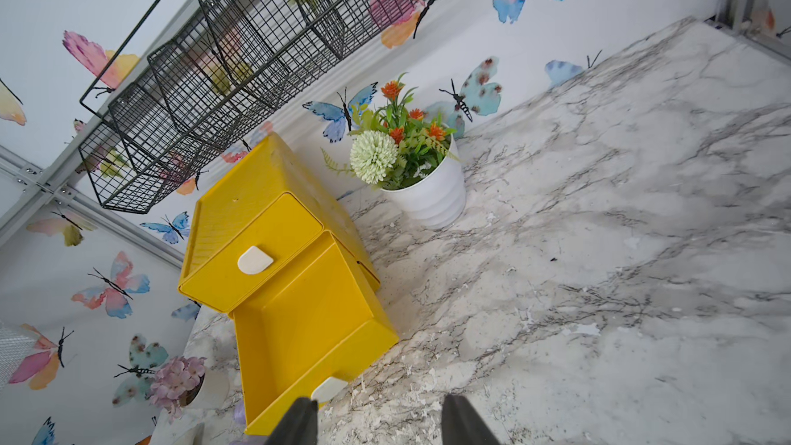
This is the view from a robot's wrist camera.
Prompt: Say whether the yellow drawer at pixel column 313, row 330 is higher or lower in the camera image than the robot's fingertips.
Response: higher

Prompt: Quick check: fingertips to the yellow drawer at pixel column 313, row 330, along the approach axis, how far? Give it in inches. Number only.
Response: 10.0

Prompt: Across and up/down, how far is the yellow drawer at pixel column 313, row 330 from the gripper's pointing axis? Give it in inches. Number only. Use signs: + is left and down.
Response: (3.2, 7.5)

